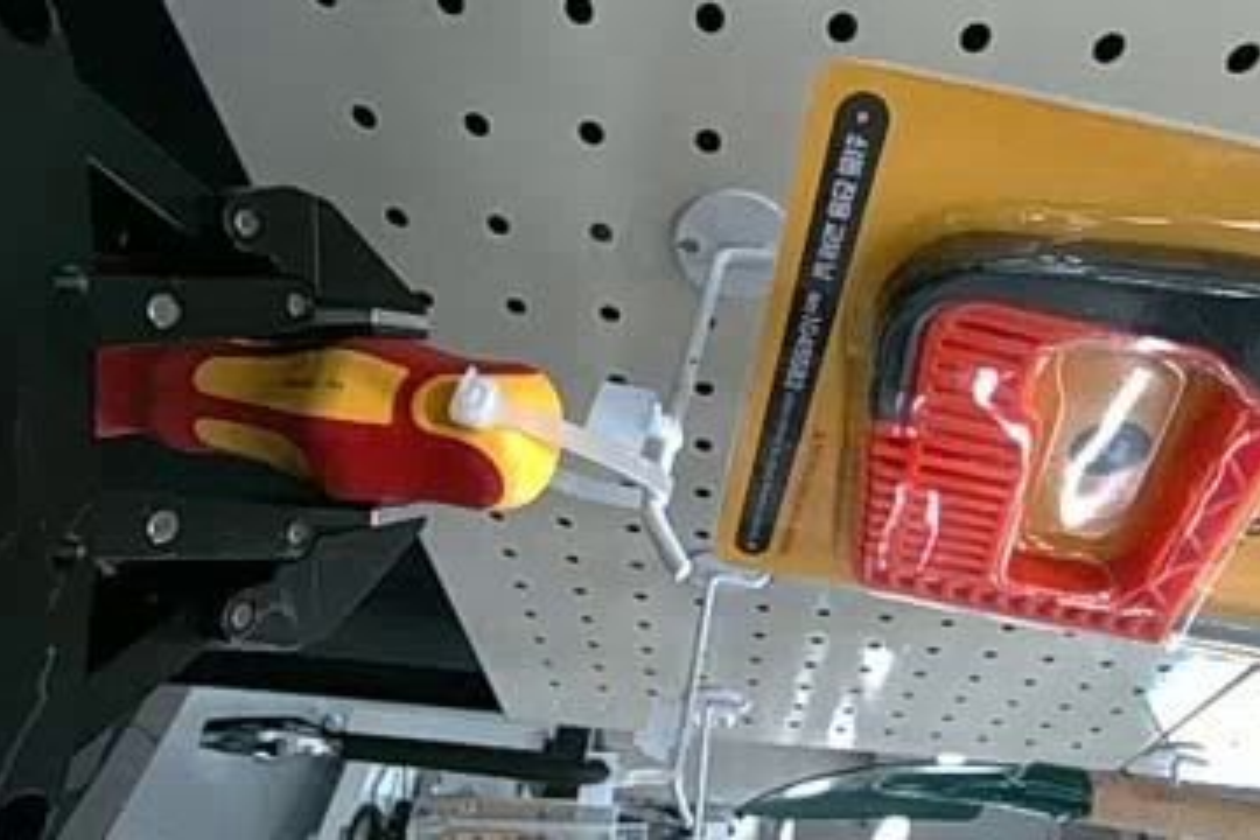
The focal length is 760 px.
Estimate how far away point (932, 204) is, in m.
0.12
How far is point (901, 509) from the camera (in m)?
0.15
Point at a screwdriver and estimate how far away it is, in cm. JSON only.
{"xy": [358, 421], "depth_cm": 11.9}
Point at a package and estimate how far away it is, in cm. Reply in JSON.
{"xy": [936, 474], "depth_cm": 14.5}
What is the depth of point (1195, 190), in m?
0.11
